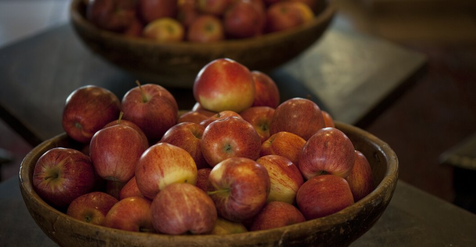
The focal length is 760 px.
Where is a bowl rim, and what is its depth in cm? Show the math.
Location: (325, 221)
Edge pixels: (24, 195), (393, 189)
Span in the image = √((393 - 24)² + (195 - 189)²) = 369 px
Physical span ≈ 44.0 cm
Distance = focal length · physical span / span in the image = 760 · 44.0 / 369 = 90.6 cm
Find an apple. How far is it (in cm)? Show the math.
Location: (183, 210)
Edge pixels: (151, 207), (216, 214)
Span in the image = √((216 - 151)² + (214 - 207)²) = 65 px
Physical span ≈ 7.3 cm
Distance = focal length · physical span / span in the image = 760 · 7.3 / 65 = 85.4 cm
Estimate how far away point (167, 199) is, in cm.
85.6
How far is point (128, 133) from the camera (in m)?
0.977
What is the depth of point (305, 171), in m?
0.969
